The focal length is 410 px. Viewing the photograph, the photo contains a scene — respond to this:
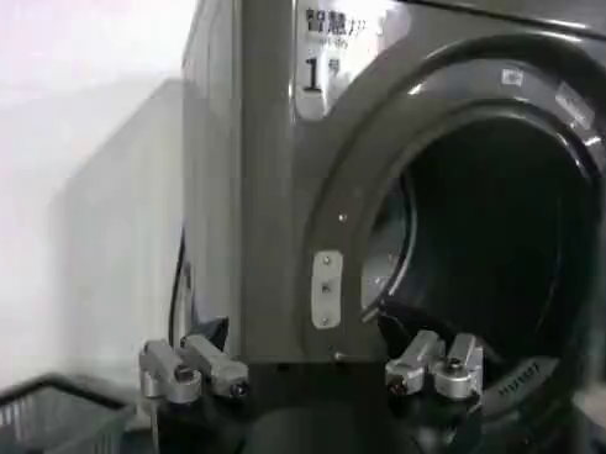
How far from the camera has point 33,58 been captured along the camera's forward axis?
95.6 centimetres

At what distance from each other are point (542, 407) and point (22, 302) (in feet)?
3.681

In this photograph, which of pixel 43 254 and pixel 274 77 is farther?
pixel 43 254

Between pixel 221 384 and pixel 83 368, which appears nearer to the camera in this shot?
pixel 221 384

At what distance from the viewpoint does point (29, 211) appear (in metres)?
0.983

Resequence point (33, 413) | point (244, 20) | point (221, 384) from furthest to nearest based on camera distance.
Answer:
point (33, 413), point (244, 20), point (221, 384)

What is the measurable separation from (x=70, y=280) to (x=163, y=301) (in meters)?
0.245

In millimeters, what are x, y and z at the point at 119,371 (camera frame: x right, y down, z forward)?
(-512, 403, 1106)

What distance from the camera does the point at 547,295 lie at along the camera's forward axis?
0.613 m

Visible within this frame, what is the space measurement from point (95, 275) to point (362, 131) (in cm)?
91.8

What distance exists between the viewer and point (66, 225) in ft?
3.364

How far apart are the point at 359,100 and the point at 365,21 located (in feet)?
0.250

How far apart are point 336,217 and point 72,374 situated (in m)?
0.987

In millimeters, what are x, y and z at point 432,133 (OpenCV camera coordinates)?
(142, -102, 454)

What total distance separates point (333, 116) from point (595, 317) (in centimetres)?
46.2

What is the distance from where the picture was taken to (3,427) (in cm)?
84.7

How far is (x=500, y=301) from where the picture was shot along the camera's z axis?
0.634 metres

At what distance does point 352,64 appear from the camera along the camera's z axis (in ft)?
1.344

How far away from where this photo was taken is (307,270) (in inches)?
16.72

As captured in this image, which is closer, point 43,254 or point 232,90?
point 232,90

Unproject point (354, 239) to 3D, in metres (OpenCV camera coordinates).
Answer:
(0.055, 0.014, 0.439)

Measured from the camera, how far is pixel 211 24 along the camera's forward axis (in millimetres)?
506

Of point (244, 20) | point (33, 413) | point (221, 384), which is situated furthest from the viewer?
point (33, 413)
